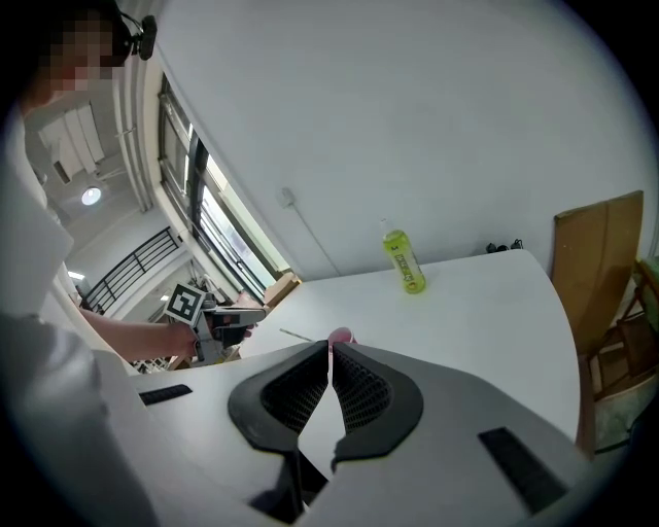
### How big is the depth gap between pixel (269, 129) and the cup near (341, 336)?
22.2 cm

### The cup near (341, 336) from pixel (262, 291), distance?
250.1 cm

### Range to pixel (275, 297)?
105.1 cm

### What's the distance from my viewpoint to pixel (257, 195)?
85.6 cm

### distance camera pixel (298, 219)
82.5 cm

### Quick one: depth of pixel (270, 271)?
189.2 cm

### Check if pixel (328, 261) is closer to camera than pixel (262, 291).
yes

